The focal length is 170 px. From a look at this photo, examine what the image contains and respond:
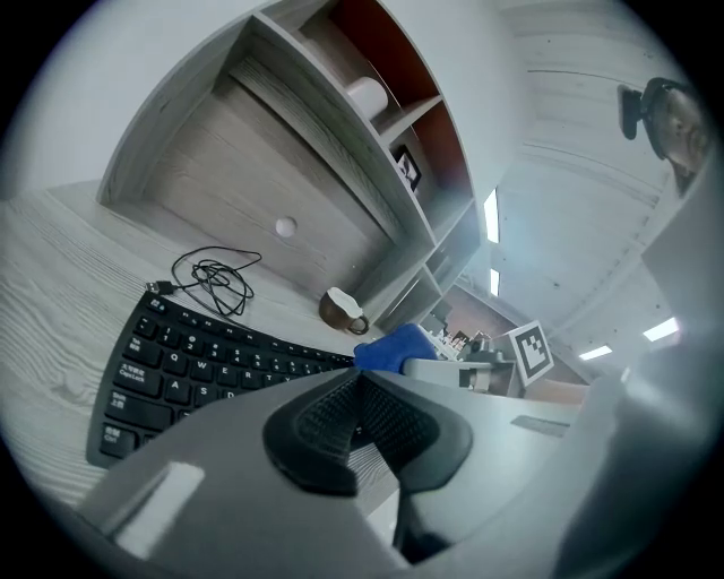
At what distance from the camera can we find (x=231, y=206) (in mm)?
282

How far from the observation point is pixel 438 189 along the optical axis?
1.717 ft

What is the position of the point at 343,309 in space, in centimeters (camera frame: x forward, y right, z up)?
(36.7, -4.1, -4.8)

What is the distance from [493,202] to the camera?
1.663 meters

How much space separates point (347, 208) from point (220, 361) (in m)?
0.419

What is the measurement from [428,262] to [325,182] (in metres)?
0.479

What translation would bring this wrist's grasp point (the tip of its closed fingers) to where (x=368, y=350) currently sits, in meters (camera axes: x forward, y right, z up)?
(0.101, 0.000, -0.028)

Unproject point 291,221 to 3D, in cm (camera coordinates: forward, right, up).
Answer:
(36.9, -16.7, 15.6)

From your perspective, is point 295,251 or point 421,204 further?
point 421,204

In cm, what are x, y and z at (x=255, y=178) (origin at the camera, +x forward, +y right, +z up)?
(27.9, -21.9, 22.4)

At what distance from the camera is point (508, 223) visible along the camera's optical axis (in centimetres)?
216.1

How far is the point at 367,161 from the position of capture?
12.32 inches

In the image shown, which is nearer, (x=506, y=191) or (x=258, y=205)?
(x=258, y=205)

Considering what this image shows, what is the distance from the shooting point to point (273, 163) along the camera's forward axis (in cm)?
28.2

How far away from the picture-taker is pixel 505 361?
0.149m

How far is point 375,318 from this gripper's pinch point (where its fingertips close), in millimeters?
383

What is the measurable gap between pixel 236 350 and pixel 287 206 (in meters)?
0.333

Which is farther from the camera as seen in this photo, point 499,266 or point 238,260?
point 499,266

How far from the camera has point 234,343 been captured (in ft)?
0.419

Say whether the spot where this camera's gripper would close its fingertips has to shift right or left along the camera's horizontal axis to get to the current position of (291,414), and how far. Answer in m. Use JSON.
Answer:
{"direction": "left", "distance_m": 0.035}

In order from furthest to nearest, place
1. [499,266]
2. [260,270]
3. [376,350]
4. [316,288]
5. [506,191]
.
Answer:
[499,266]
[506,191]
[316,288]
[260,270]
[376,350]

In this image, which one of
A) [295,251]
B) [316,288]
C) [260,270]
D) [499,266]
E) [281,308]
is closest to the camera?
[281,308]

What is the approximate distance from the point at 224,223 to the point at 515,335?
0.524 meters

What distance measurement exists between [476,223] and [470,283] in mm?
5158

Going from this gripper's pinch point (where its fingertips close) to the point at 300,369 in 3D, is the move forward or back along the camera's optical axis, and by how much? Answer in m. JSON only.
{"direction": "forward", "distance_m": 0.056}

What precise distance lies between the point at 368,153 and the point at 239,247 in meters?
0.340

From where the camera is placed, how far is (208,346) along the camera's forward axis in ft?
0.338
